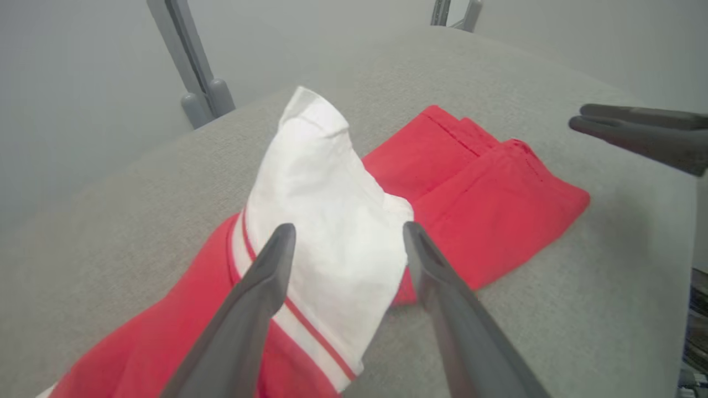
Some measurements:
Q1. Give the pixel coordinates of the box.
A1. not in this picture

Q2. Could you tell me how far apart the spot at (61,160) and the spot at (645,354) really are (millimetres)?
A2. 766 mm

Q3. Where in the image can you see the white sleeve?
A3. (321,182)

